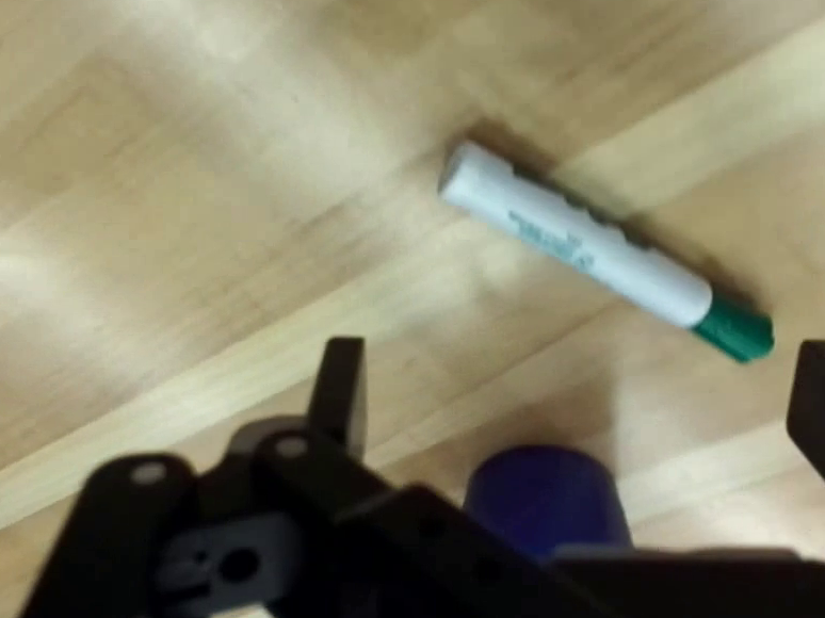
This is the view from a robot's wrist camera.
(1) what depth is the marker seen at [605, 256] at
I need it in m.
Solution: 0.238 meters.
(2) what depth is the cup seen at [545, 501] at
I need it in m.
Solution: 0.279 meters.
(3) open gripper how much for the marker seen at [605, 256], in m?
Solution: 0.017 meters.
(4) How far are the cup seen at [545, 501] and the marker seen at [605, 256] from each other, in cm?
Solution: 9.6 centimeters.
